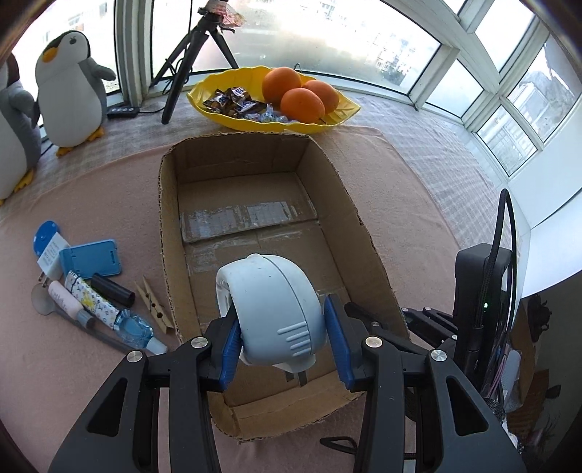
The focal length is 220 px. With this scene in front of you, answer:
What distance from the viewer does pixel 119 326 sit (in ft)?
0.502

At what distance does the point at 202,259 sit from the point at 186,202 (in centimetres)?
7.0

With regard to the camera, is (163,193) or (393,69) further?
(393,69)

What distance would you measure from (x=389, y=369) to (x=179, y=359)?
0.237 feet

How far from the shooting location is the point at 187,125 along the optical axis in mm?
294

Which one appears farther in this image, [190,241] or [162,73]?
[162,73]

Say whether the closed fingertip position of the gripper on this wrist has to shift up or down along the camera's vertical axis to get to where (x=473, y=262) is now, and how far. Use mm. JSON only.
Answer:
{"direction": "up", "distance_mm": 25}

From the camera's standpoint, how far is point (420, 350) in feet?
0.413

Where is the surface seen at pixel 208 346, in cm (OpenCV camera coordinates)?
(-2.9, 3.9, 7.4)

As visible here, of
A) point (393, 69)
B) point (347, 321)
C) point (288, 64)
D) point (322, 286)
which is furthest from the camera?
point (393, 69)

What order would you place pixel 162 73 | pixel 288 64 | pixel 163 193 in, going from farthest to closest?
pixel 288 64 → pixel 162 73 → pixel 163 193

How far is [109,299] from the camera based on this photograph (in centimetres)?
16.0

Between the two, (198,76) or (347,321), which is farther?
(198,76)

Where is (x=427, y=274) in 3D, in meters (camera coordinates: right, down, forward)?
(0.207, 0.047, 0.280)

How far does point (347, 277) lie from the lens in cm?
22.9

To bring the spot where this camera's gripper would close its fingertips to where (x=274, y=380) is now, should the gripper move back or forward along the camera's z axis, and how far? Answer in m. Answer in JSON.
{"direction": "forward", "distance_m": 0.043}

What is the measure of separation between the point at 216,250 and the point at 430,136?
71.2 centimetres

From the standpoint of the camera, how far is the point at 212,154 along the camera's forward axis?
0.729 ft

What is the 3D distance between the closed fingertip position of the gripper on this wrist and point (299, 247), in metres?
0.115

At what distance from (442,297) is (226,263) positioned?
1.004 feet

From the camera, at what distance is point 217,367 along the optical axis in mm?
67

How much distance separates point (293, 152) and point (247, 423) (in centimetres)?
27.8

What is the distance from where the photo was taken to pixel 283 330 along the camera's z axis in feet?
0.311

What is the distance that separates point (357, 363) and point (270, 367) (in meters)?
0.135

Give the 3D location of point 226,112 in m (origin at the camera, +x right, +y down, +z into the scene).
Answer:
(-0.091, -0.197, 0.291)

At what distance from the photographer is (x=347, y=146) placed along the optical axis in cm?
36.0

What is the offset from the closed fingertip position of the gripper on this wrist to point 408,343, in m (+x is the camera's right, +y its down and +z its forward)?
(0.092, 0.041, 0.007)
